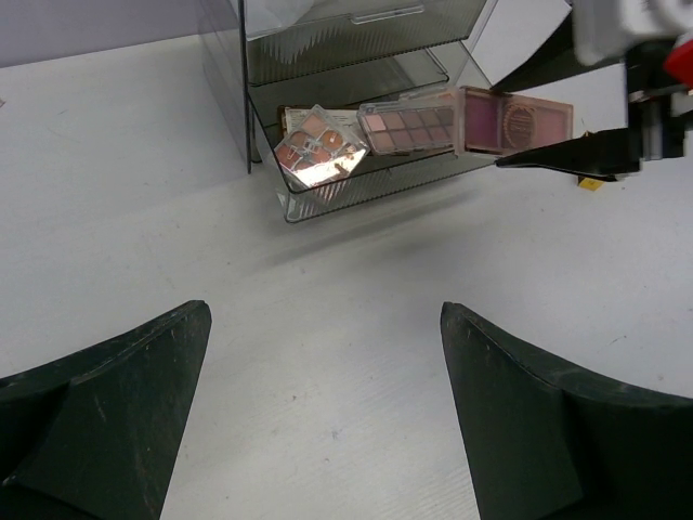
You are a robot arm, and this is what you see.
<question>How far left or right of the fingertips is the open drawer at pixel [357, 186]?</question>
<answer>Right 2.0 centimetres.</answer>
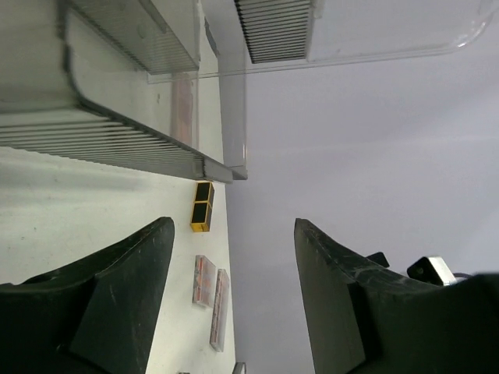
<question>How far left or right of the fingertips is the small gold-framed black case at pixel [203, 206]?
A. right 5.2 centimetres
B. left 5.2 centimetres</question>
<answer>B.</answer>
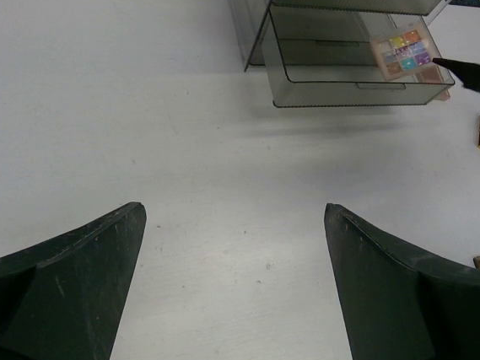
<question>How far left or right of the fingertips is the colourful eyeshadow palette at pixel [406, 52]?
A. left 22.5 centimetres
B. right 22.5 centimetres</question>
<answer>B.</answer>
